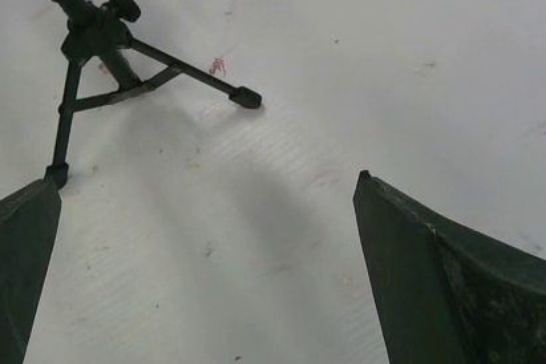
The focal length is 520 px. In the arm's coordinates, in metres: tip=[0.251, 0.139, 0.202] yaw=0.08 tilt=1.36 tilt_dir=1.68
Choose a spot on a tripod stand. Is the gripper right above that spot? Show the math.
Tripod stand: at (97, 32)
Spot straight below the gripper: (275, 300)
Offset right in the picture ≈ -0.088 m
Offset up in the picture ≈ 0.142 m
Picture right, in the arm's axes = (cos(yaw), sin(yaw)) = (cos(0.08), sin(0.08)) = (0.997, 0.080)
Picture up, in the arm's axes = (-sin(yaw), cos(yaw)) = (-0.080, 0.997)
Move = offset right * picture right + offset up * picture up = -0.088 * (0.997, 0.080) + 0.142 * (-0.080, 0.997) = (-0.099, 0.135) m
Goal = tip + move = (0.251, 0.139) + (-0.099, 0.135) = (0.152, 0.274) m
Distance to move = sqrt((-0.099)^2 + 0.135^2) = 0.167 m
Lined up (within 0.02 m)? 0.167 >= 0.02, so no
